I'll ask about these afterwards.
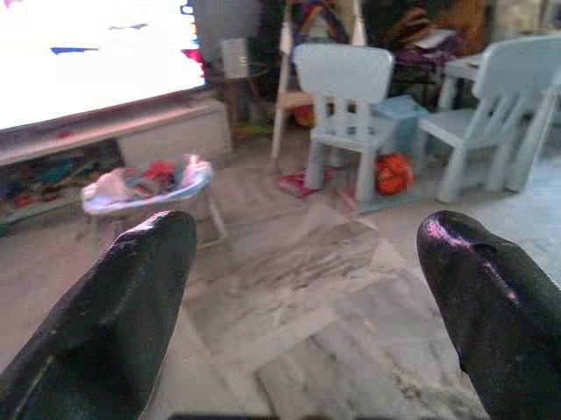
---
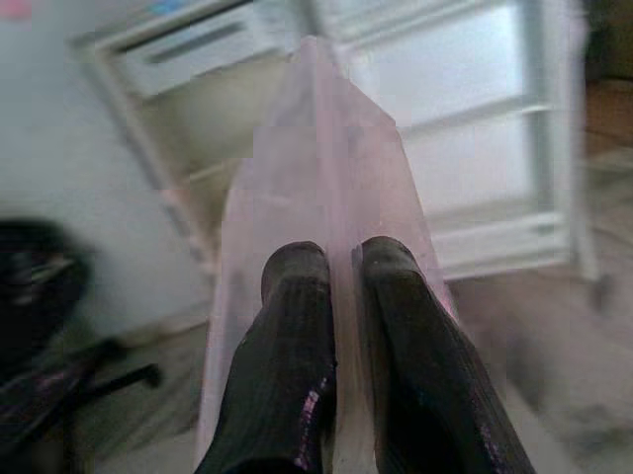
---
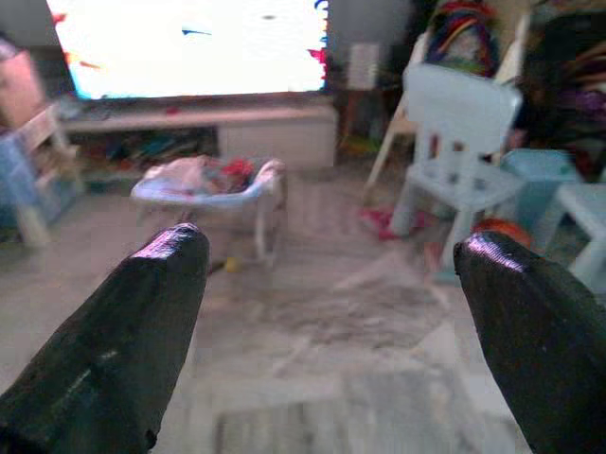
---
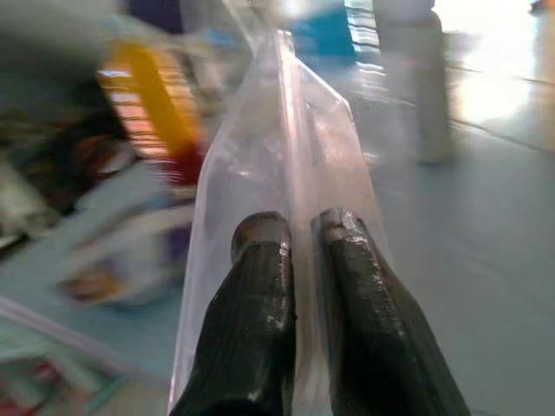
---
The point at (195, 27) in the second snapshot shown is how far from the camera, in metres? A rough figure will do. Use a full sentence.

The distance between the lens and the point at (195, 27) in the second snapshot shown is 0.82 metres.

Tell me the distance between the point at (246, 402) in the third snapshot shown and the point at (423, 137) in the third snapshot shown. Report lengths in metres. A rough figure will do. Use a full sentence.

The Euclidean distance from the point at (246, 402) in the third snapshot shown to the point at (423, 137) in the third snapshot shown measures 0.95 metres.

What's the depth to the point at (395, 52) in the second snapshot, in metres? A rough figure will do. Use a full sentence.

The point at (395, 52) in the second snapshot sits 0.72 metres from the camera.

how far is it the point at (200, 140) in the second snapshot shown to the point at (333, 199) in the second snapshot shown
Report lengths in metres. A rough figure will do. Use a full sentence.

Measured in 3D, the distance from the point at (200, 140) in the second snapshot shown to the point at (333, 199) in the second snapshot shown is 0.87 metres.

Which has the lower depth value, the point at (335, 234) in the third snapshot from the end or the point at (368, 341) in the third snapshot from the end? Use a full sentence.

Looking at the point at (335, 234) in the third snapshot from the end and the point at (368, 341) in the third snapshot from the end, what sits nearer the lens is the point at (368, 341) in the third snapshot from the end.

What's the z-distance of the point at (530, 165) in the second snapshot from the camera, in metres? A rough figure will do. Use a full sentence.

The point at (530, 165) in the second snapshot has a depth from the camera of 0.79 metres.

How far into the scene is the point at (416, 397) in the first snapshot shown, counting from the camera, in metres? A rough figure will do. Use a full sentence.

The point at (416, 397) in the first snapshot shown sits 0.87 metres from the camera.

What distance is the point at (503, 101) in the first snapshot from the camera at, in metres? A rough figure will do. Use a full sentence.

The estimated depth of the point at (503, 101) in the first snapshot from the camera is 1.31 metres.

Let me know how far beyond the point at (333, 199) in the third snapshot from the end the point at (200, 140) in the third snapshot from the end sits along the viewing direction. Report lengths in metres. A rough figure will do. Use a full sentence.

The offset in depth of the point at (200, 140) in the third snapshot from the end relative to the point at (333, 199) in the third snapshot from the end is 0.81 metres.

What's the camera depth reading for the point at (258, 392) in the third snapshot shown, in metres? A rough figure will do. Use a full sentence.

The point at (258, 392) in the third snapshot shown lies at roughly 0.96 metres from the camera.

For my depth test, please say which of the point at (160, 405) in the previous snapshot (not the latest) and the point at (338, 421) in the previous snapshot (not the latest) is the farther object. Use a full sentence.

Out of the point at (160, 405) in the previous snapshot (not the latest) and the point at (338, 421) in the previous snapshot (not the latest), the one further from the camera is the point at (338, 421) in the previous snapshot (not the latest).

